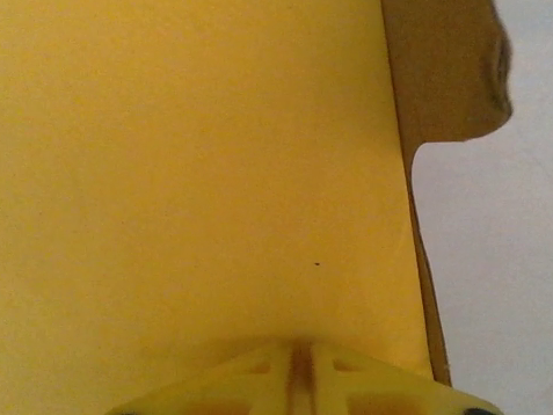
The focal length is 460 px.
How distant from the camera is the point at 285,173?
0.09 metres

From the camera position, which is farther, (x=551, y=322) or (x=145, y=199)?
(x=551, y=322)

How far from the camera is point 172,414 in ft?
0.22

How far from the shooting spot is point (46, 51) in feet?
0.27

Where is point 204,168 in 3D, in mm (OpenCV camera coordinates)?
(-14, -7, 88)

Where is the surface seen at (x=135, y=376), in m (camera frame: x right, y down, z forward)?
(-0.029, 0.035, 0.096)

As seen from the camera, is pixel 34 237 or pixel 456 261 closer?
pixel 34 237

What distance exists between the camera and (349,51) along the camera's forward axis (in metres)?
0.10

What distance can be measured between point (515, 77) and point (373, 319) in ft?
0.22

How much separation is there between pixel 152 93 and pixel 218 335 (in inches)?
1.97

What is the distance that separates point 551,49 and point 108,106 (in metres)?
0.10

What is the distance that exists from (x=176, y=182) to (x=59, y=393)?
0.165 feet

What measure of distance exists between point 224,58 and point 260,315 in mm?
52

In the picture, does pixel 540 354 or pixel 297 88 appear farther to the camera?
pixel 540 354

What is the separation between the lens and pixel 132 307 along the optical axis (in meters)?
0.09

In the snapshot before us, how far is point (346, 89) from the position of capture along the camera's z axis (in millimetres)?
93

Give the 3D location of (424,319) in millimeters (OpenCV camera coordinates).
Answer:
(35, 26, 106)

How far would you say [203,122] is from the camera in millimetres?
87

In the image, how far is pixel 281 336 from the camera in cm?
9.7

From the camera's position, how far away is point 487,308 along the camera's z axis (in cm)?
11.4

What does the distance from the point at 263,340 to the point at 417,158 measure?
55 millimetres
